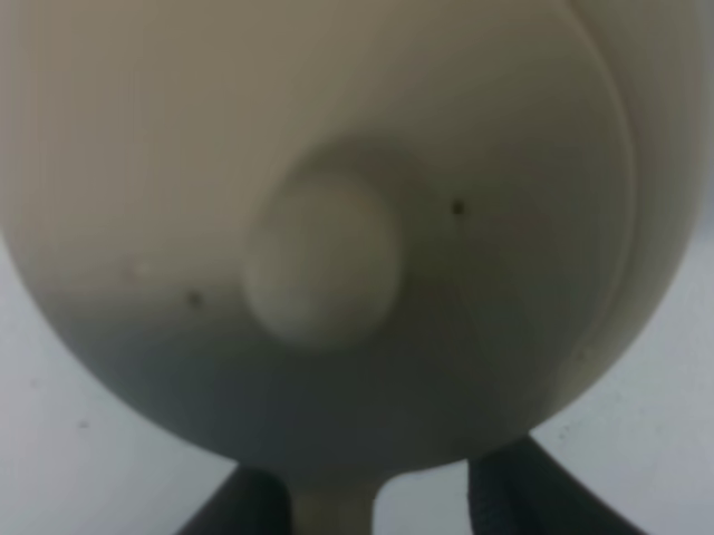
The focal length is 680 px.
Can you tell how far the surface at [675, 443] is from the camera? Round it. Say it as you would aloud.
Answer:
seventeen centimetres
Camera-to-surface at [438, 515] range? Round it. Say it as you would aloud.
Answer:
nineteen centimetres
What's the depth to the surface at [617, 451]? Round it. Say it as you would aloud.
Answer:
eighteen centimetres
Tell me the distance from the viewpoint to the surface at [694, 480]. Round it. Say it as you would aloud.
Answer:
eighteen centimetres
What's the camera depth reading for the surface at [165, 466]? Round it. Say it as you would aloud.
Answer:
nineteen centimetres
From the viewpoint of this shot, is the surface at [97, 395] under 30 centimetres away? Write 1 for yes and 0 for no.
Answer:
1
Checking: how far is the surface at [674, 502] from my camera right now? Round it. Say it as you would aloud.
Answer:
eighteen centimetres
